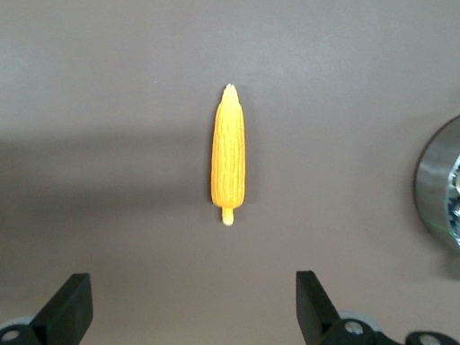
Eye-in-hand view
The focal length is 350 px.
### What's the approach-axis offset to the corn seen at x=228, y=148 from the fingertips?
approx. 33.5 centimetres

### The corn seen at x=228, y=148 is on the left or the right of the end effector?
right

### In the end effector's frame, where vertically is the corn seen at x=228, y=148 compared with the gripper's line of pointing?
2.2 centimetres up

